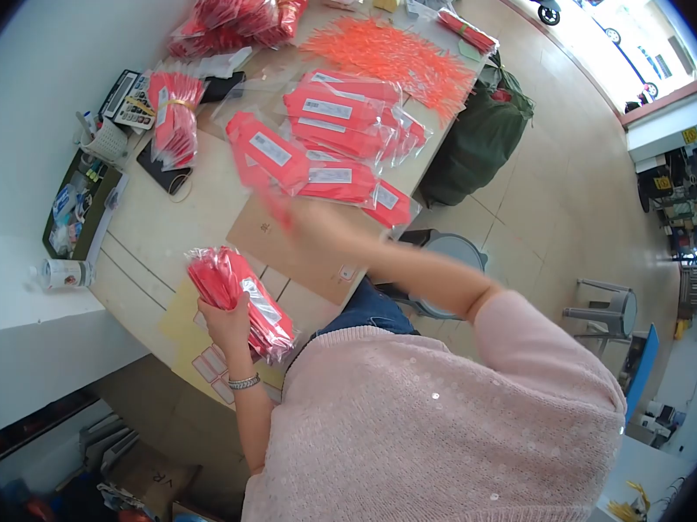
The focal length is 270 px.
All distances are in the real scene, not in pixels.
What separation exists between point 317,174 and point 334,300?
245 mm

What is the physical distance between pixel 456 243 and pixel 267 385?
737mm

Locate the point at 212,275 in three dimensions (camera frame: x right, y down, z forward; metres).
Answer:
(-0.228, 0.024, 0.407)

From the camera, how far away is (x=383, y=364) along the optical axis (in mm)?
245

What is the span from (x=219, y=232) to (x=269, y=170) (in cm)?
15.8

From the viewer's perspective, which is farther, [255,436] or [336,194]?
[336,194]

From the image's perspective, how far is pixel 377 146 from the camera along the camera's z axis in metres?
0.486

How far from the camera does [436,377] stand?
0.209 metres

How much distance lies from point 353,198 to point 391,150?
0.132 metres

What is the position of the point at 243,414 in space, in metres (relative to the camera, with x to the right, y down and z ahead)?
(-0.148, 0.220, 0.314)

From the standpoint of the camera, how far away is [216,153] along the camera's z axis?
1.589 feet

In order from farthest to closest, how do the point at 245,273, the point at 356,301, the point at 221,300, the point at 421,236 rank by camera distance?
1. the point at 421,236
2. the point at 356,301
3. the point at 245,273
4. the point at 221,300

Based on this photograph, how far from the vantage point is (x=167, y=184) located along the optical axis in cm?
46.4

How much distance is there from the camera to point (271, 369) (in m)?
0.498

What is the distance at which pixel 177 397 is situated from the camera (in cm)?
119.2

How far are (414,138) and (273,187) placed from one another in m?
0.319

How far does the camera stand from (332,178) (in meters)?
0.493

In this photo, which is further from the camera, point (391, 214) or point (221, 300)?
point (391, 214)

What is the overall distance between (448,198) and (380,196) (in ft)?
2.783

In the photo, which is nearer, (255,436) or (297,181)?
(255,436)

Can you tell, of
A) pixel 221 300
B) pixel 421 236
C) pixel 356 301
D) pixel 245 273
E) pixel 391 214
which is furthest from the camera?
pixel 421 236

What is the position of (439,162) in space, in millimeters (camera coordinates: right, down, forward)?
(387, -416, 1036)

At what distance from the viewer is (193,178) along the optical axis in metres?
0.480
